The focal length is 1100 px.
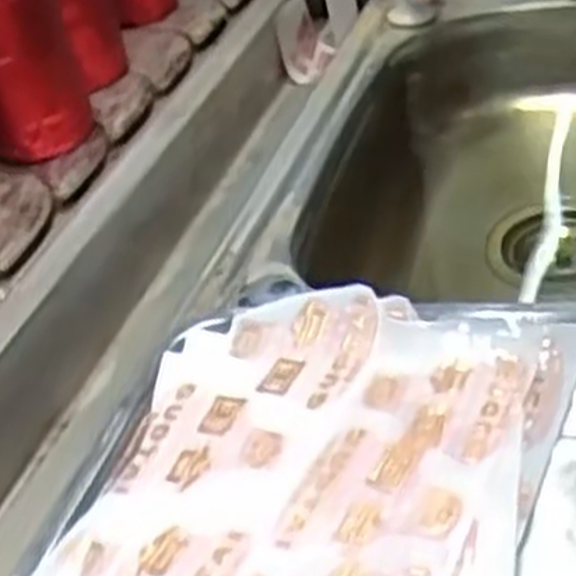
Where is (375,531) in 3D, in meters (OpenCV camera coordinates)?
(0.036, 0.099, 0.459)

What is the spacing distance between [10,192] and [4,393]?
212mm

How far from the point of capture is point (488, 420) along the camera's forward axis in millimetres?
497

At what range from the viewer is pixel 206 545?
47.3cm

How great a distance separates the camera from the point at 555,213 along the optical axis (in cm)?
74.3

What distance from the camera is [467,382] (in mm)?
517

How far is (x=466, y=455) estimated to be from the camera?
48.4cm

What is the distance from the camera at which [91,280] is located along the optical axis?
636 mm

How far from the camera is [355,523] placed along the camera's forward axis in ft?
1.527

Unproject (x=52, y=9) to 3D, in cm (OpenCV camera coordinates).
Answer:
(-15.7, -18.7, 75.3)

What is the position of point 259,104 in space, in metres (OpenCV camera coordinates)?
(-0.022, -0.143, 0.861)

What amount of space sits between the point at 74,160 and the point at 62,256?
0.130 metres

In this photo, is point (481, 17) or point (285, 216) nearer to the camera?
point (285, 216)

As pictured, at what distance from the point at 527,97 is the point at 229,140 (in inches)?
9.15

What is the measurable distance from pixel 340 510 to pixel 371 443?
39 millimetres

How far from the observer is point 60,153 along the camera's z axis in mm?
763

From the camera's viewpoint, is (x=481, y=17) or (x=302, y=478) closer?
(x=302, y=478)

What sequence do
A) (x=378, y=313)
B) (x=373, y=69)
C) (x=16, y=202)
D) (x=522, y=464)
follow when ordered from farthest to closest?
1. (x=373, y=69)
2. (x=16, y=202)
3. (x=378, y=313)
4. (x=522, y=464)

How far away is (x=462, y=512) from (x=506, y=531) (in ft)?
0.069

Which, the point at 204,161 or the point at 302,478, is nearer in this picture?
the point at 302,478

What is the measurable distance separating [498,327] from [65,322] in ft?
0.751

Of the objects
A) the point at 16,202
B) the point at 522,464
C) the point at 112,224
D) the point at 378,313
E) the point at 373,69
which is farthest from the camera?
the point at 373,69

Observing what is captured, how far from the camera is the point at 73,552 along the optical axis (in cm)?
48.2
